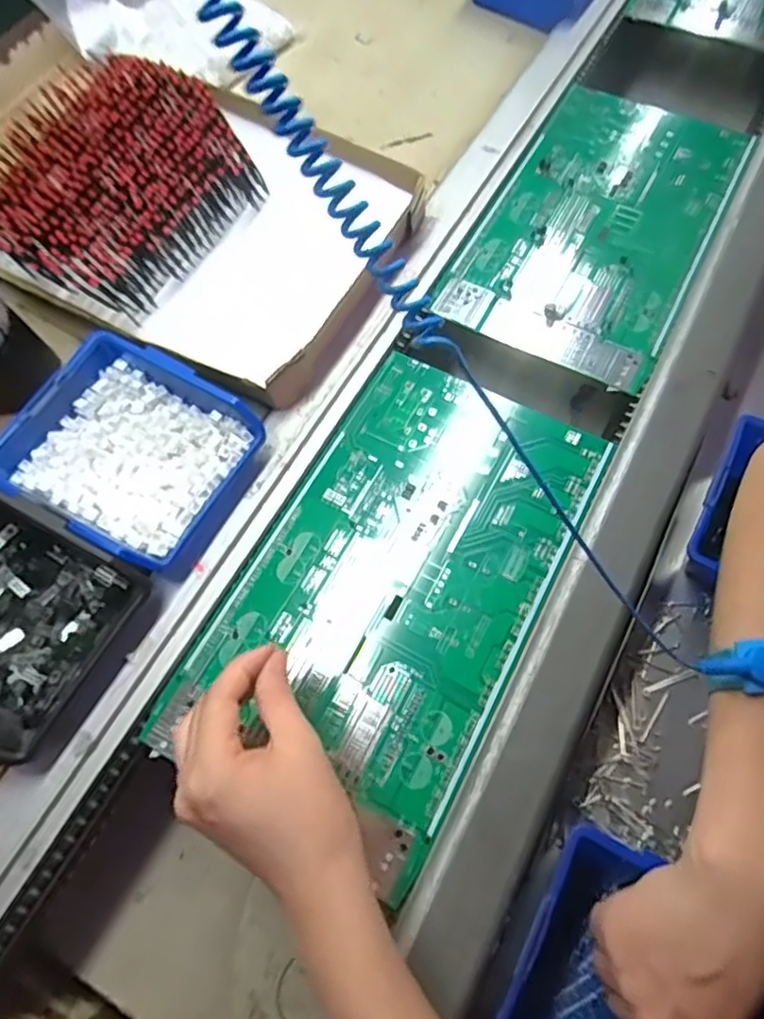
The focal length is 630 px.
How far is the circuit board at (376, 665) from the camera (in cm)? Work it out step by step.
Edge pixels: (608, 443), (386, 904)
Real size ~ 33.7 cm
Apparent size = sqrt((608 - 386)**2 + (904 - 443)**2) = 512 px
Depth = focal length * real size / apparent size = 630 * 33.7 / 512 = 41.5 cm
